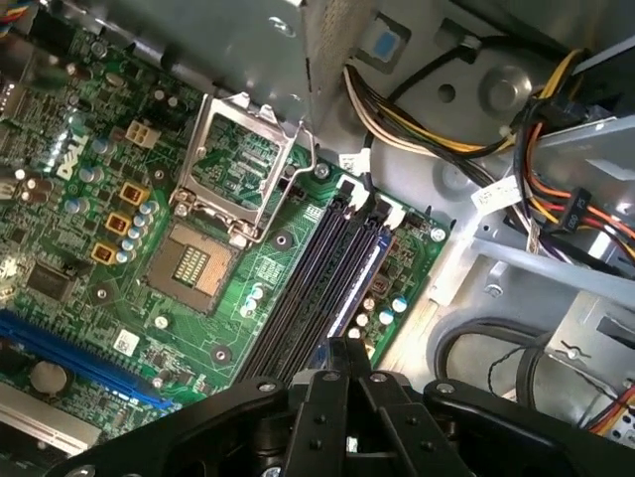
1. From this vantage point, how far off is the ram located at column 359, row 283?
20.4 centimetres.
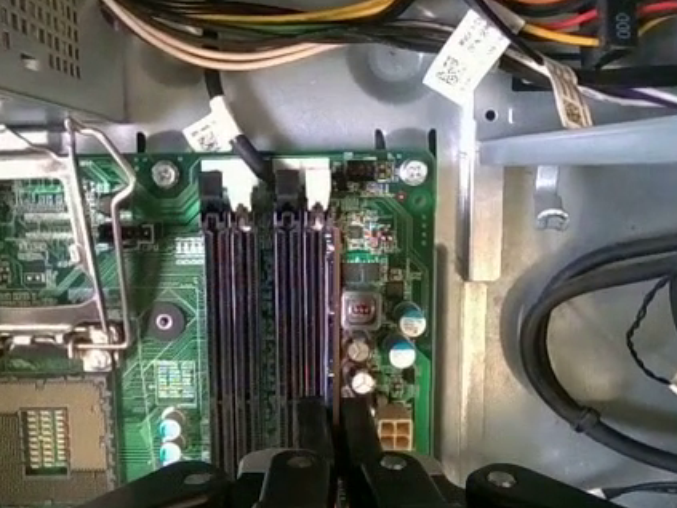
2. From this vantage point, how far off is the open CPU socket located at column 16, row 271?
18.0 centimetres.
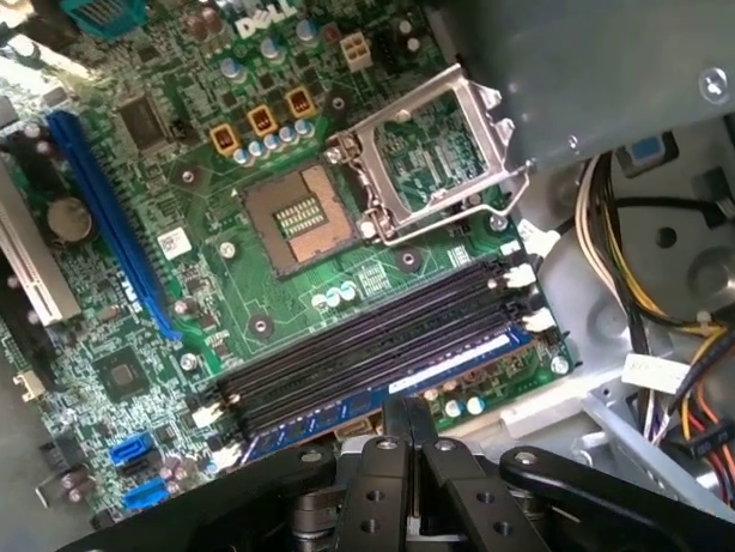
3. From this vantage point, how far off is the ram located at column 449, row 370?
19.0 centimetres.
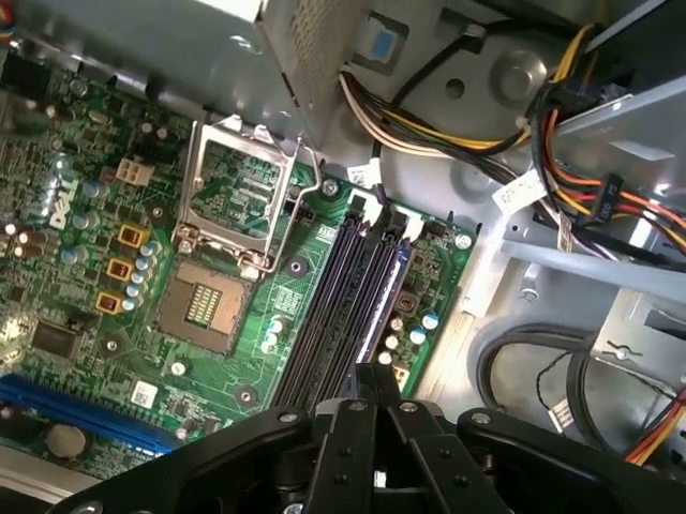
4. From this vantage point, how far off is point column 20, row 371?
22.3 centimetres.
